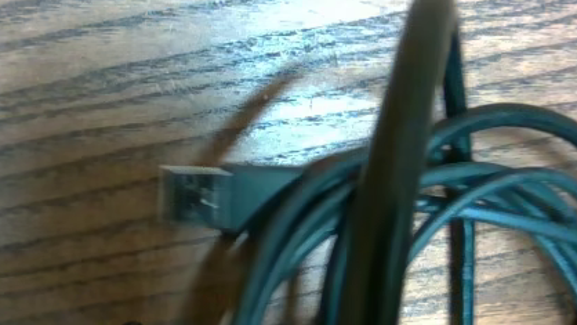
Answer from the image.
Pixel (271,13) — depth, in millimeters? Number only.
101
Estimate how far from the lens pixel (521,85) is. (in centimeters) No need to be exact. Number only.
12
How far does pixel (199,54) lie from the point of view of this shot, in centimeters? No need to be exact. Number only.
10
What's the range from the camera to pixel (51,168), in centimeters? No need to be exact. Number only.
9
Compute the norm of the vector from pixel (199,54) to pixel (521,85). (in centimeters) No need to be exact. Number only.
8
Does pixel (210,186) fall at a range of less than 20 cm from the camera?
yes
